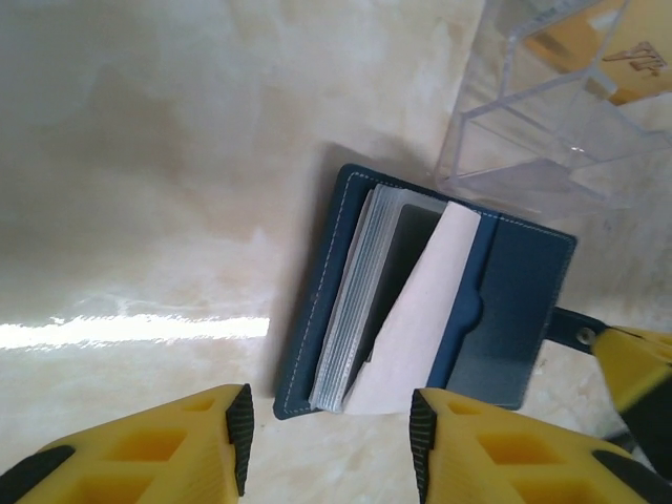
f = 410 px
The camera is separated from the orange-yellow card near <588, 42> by 16.5 centimetres.
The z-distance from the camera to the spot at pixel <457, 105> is 18.2 centimetres.
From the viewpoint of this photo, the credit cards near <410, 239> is 15.9 centimetres away.
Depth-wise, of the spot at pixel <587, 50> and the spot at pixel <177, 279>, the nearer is the spot at pixel <177, 279>.
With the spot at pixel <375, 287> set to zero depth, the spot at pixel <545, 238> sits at 5.7 centimetres.
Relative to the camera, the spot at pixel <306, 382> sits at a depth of 16.5 centimetres.
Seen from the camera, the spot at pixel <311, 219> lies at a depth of 15.8 centimetres.
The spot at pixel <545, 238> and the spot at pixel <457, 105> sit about 8.5 centimetres from each other.
